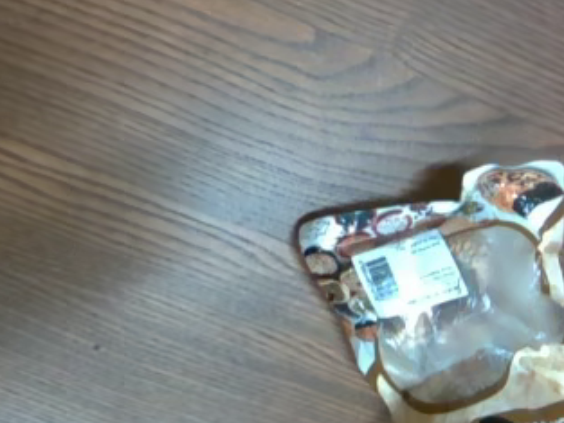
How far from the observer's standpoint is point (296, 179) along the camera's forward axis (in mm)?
354

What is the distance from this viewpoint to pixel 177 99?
332 mm

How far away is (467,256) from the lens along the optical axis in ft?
1.22

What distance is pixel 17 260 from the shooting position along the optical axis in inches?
12.43

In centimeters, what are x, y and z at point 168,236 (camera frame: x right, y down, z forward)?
(-6.7, 1.5, 33.7)

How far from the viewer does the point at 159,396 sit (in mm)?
343

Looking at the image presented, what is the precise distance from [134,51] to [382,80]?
0.15m

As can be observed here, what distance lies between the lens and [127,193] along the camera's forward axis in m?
0.33

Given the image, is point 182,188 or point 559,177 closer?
point 182,188

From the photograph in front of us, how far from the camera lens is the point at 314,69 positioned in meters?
0.35

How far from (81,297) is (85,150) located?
0.281ft

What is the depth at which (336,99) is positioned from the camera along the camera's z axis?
1.170 feet

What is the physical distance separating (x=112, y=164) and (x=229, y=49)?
0.09 m

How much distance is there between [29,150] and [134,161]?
59 millimetres

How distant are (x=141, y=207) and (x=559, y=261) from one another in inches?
10.44

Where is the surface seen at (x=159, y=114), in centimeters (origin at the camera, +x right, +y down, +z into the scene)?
(-7.1, -5.5, 33.0)

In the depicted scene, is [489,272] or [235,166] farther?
[489,272]

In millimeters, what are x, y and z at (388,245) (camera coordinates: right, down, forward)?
(61, 21, 359)

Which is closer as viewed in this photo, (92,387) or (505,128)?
(92,387)

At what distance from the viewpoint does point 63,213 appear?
320mm

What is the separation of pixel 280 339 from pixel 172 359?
6.7 cm
